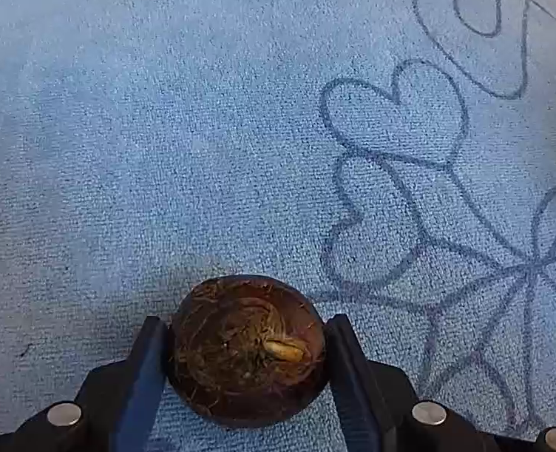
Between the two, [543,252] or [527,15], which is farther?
[527,15]

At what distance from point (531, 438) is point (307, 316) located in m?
0.098

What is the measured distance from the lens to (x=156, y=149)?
0.164 meters

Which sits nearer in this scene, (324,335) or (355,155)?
(324,335)

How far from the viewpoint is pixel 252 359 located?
104 mm

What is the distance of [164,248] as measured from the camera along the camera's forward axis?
146 millimetres

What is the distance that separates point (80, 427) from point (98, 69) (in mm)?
157

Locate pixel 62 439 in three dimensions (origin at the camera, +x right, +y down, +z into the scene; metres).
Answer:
(-0.038, 0.038, 0.068)

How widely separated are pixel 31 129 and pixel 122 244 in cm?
6.7

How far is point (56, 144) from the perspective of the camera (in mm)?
158

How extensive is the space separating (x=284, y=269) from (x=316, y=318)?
37 millimetres

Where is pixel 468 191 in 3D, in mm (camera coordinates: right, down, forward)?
(78, -13, 175)

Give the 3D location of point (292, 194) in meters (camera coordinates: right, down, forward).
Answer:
(0.005, -0.011, 0.162)

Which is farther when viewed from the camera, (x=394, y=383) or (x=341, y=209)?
(x=341, y=209)

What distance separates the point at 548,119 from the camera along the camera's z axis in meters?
0.208

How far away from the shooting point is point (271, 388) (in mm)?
104

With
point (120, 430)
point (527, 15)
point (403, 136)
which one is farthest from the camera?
point (527, 15)

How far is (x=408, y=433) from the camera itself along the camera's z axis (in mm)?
76

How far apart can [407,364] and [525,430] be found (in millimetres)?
53

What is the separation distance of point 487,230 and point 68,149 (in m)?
0.166

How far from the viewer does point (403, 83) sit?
0.653ft

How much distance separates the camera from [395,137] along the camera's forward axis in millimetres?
182

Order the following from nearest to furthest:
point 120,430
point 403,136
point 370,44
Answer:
1. point 120,430
2. point 403,136
3. point 370,44
